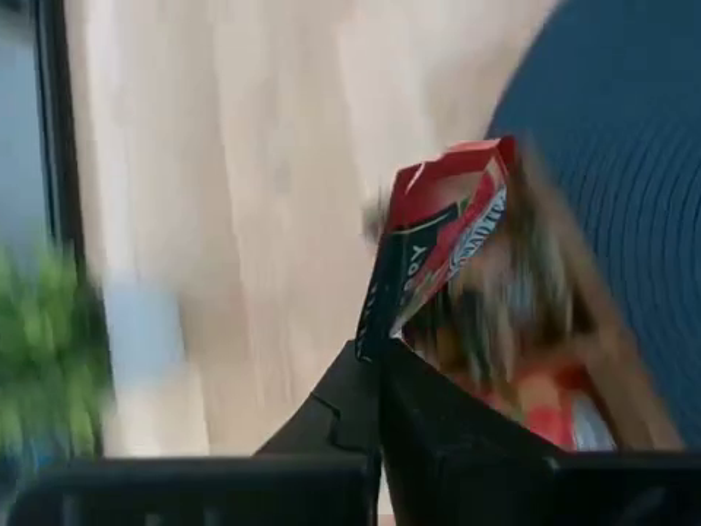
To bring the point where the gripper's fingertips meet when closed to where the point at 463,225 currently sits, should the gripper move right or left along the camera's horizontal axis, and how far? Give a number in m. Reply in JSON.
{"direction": "right", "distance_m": 0.022}

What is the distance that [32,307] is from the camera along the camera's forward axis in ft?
0.731

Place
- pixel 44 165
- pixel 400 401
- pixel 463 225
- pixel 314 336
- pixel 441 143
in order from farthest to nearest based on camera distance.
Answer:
pixel 44 165
pixel 314 336
pixel 441 143
pixel 463 225
pixel 400 401

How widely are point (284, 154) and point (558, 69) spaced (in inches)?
6.34

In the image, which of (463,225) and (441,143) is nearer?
(463,225)

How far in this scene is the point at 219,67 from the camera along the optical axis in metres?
0.331

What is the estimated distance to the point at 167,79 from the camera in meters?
0.353

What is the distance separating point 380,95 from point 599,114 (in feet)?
0.374

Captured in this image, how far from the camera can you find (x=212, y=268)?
32.3 cm

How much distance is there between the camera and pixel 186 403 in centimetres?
32.6

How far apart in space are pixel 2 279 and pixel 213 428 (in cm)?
16.0

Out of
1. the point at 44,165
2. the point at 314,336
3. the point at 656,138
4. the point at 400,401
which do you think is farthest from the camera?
the point at 44,165

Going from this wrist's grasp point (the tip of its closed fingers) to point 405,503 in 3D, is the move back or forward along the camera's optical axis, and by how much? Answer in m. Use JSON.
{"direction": "back", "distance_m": 0.033}

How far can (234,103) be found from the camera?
32.3cm

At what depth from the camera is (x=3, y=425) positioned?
0.691 feet

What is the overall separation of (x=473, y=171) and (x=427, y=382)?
50 mm

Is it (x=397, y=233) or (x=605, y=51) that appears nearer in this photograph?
(x=397, y=233)

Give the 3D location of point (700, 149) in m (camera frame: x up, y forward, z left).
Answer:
(0.048, 0.208, -0.148)

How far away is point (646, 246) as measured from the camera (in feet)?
0.705

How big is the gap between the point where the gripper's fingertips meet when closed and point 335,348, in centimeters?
17.2

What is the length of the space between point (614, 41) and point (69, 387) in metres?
0.310

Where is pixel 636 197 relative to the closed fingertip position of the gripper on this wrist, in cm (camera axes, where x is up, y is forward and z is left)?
(4.9, 10.8, -12.3)

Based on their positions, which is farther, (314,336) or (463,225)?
(314,336)

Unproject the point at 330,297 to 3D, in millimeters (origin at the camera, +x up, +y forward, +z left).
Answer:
(-20, 282, 12)

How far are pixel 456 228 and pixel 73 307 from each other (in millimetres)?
219

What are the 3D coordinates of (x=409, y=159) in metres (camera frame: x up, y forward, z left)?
(0.057, 0.266, -0.032)

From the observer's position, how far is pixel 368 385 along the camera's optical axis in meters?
0.079
